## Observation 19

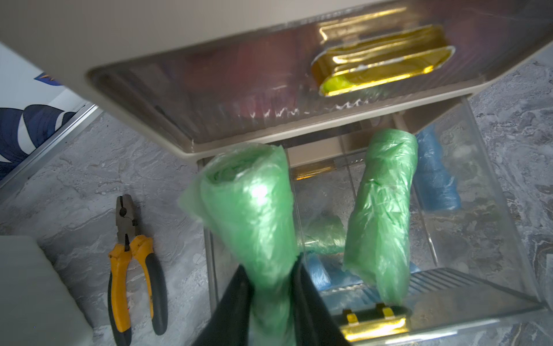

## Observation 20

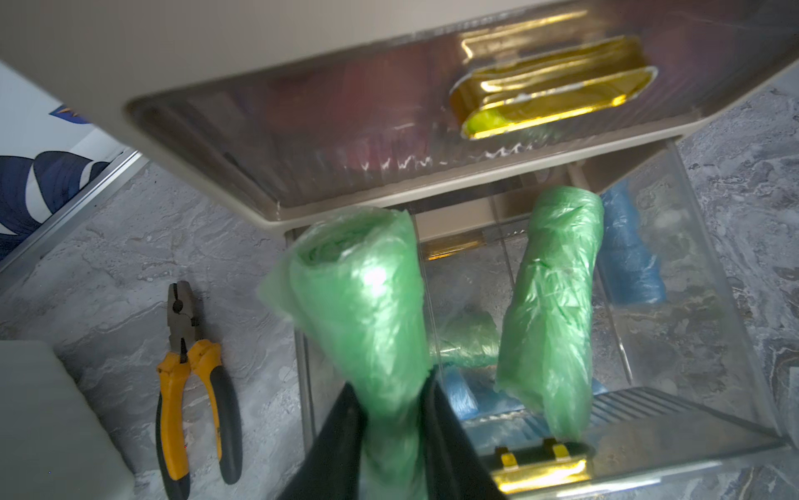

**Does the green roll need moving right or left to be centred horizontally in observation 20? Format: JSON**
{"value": "left"}

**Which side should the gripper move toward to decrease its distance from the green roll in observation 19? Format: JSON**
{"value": "right"}

